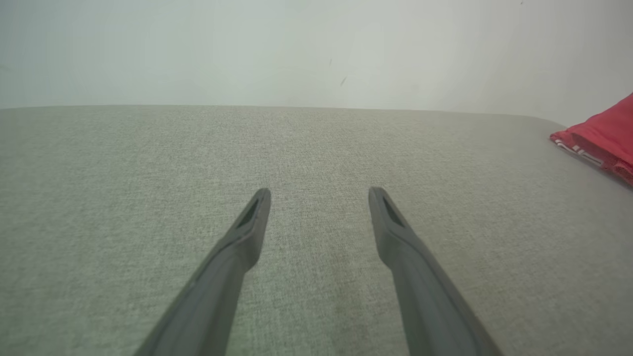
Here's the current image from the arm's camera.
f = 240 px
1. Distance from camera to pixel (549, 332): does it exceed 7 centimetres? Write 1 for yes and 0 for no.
1
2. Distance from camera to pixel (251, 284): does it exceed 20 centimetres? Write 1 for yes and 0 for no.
0
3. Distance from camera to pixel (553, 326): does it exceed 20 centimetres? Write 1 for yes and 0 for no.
0
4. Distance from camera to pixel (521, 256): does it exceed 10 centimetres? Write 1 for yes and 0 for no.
1
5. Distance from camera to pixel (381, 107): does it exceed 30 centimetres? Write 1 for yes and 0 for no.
1
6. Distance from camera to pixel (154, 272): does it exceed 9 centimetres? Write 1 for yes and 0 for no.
1
